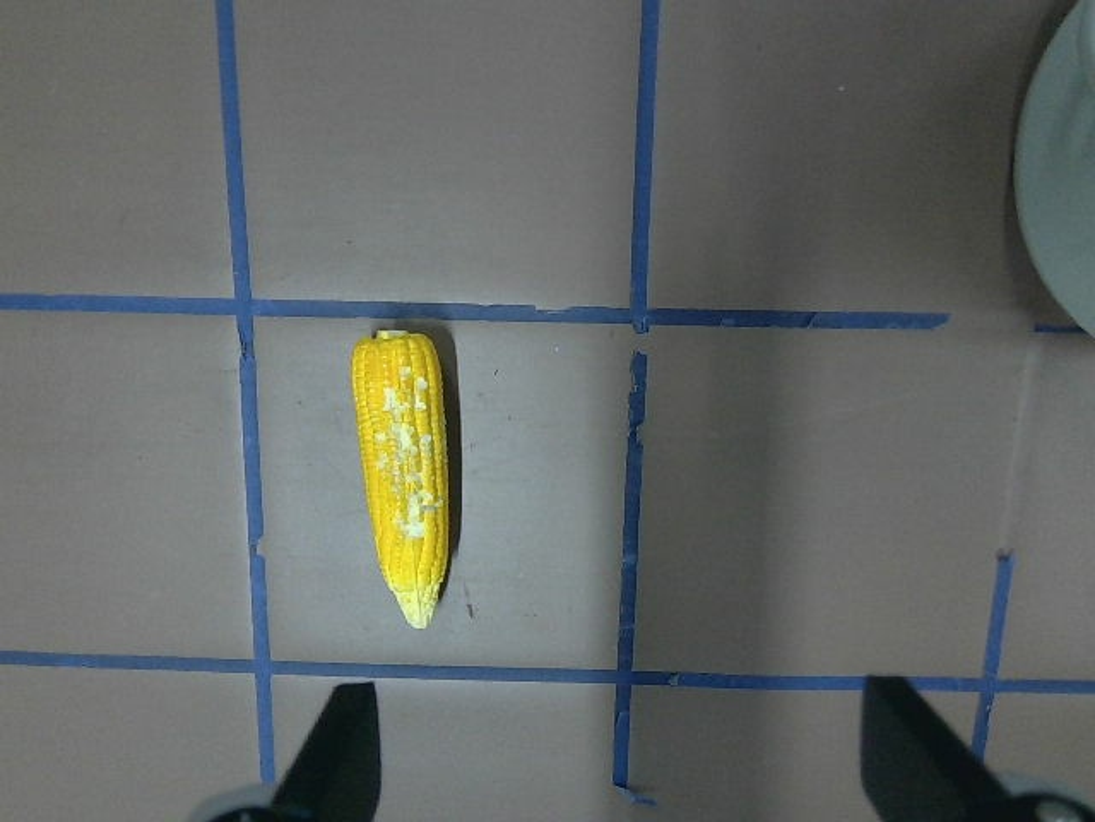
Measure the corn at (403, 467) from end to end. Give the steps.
Actual size ≈ 18.1 cm
Opposite edges: (392, 332), (416, 627)
Apparent size = √((416 - 392)² + (627 - 332)²) = 296 px
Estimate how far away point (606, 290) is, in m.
0.47
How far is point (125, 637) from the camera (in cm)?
52.2
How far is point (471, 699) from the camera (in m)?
0.53
